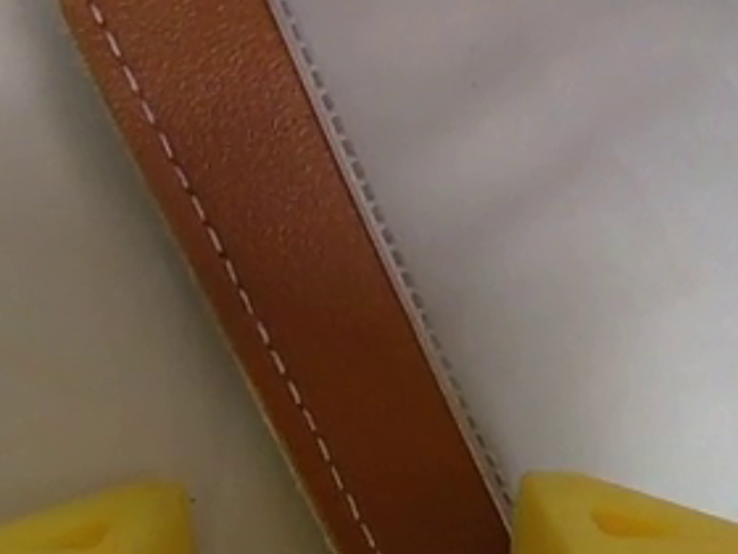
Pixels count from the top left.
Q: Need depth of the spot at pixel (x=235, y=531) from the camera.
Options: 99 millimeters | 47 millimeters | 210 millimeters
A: 99 millimeters
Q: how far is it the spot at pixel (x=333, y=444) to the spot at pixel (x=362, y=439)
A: 3 millimeters
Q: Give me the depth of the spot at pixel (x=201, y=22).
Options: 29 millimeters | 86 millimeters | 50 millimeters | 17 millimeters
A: 86 millimeters
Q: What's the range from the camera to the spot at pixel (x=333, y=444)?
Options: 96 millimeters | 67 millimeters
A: 96 millimeters
